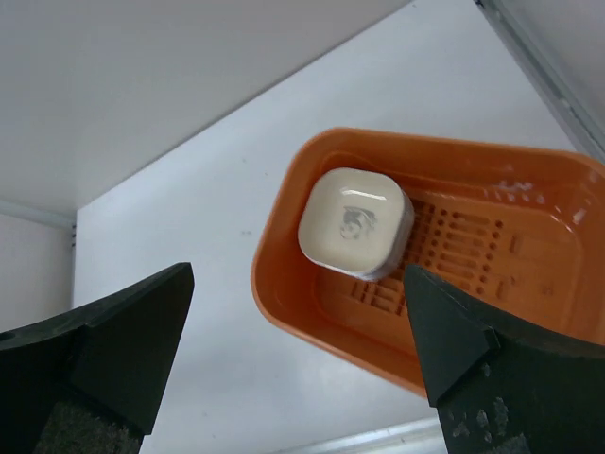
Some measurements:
Find the distance between pixel (x=377, y=431) and the camera. Use meters.
0.522 m
what is distance of pixel (x=414, y=315) to the camera
Use meters.
0.135 m
If I'm looking through this camera, how far away is pixel (x=141, y=325) (meters)?
0.106 m
Say the depth of pixel (x=369, y=67). Use meters.
0.707 m
